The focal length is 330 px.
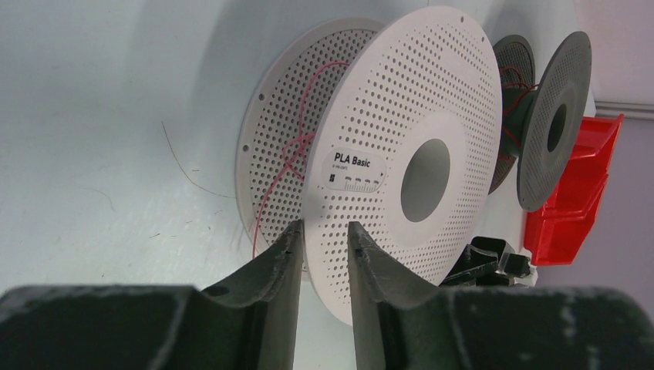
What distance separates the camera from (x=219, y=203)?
18.9 cm

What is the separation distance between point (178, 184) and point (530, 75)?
46.1 cm

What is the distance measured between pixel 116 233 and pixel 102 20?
93 millimetres

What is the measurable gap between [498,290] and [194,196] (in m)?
0.170

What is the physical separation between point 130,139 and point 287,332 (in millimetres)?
118

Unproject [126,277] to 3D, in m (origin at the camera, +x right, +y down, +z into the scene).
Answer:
(-0.102, 0.046, 0.165)

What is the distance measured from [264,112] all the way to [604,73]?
0.795m

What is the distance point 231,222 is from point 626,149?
95.4 cm

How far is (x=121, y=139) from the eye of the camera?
148 mm

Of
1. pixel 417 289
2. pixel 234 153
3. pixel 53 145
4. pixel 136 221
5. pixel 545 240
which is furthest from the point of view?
pixel 545 240

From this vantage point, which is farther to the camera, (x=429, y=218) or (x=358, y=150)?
(x=429, y=218)

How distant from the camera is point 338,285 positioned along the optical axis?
175 mm

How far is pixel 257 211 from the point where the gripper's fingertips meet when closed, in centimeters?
7.3

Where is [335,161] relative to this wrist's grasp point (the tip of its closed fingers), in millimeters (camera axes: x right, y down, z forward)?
(4, -30, 1)

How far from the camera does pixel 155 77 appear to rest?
0.492 feet

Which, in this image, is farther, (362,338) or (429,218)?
(429,218)

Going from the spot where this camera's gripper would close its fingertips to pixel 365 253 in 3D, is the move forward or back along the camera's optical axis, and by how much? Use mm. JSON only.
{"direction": "back", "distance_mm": 48}

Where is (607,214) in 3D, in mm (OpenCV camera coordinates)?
(647, 68, 764)

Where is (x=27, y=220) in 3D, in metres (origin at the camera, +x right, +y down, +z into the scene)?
(-0.123, 0.014, 0.133)

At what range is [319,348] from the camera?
0.954 ft

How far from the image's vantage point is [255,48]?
7.03 inches

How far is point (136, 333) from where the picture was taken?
31 mm

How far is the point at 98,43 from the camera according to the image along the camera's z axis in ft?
0.437

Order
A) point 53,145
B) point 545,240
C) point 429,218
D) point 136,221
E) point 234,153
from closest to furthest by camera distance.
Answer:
point 53,145, point 136,221, point 234,153, point 429,218, point 545,240

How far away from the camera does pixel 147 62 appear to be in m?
0.147

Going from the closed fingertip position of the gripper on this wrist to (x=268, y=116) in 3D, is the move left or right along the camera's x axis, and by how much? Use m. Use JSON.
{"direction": "left", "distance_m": 0.034}

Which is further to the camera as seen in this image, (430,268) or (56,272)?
(430,268)
